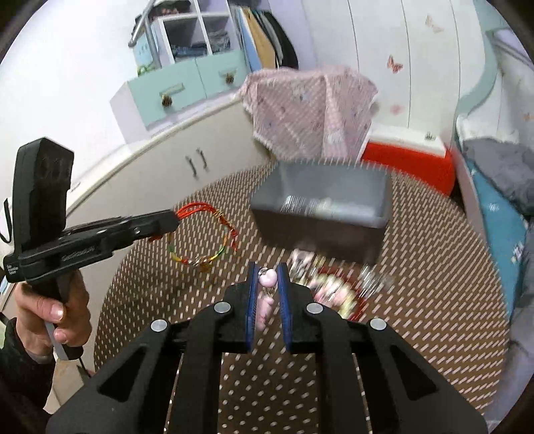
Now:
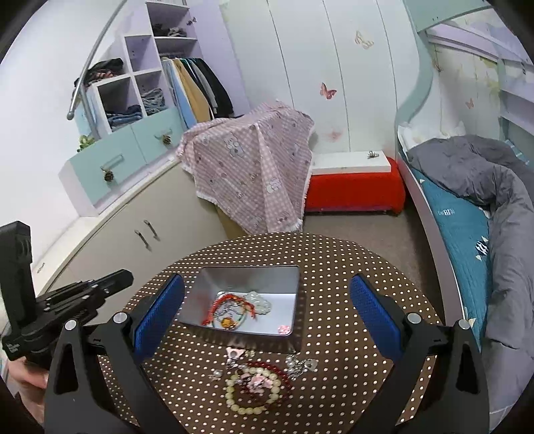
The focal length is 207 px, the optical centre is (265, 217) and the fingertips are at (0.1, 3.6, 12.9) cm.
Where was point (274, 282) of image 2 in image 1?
[355, 190]
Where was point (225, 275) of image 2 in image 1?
[302, 175]
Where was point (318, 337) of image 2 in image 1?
[393, 258]
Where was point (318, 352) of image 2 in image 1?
[394, 270]
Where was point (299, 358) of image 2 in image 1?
[375, 272]
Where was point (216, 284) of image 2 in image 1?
[289, 186]
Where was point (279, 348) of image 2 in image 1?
[355, 256]
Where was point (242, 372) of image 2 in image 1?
[311, 279]
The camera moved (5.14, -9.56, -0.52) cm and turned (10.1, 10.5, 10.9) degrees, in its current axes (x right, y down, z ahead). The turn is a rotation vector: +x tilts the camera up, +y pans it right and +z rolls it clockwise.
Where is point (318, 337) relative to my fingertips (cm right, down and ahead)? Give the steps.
Same point in image 1: (393, 258)
Lens distortion: too large to triangulate
Depth by eye ~ 21.9 cm
Right of the camera ~ 6.6 cm
Down from the camera ~ 14.8 cm
Offset = (right, down, depth) - fingertips = (6.6, 14.8, 21.9) - (0.1, 3.6, 12.9) = (6.5, 11.2, 9.0) cm
Between the fingers? no
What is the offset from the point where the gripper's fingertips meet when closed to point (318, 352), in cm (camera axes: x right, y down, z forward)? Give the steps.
Same point in image 1: (394, 270)
Lens distortion: too large to triangulate
Depth by eye ~ 20.4 cm
Right of the camera ~ 6.4 cm
Down from the camera ~ 16.2 cm
Offset = (right, down, depth) - fingertips = (6.4, 16.2, 20.4) - (0.1, 3.6, 12.9) = (6.3, 12.6, 7.5) cm
Between the fingers? no
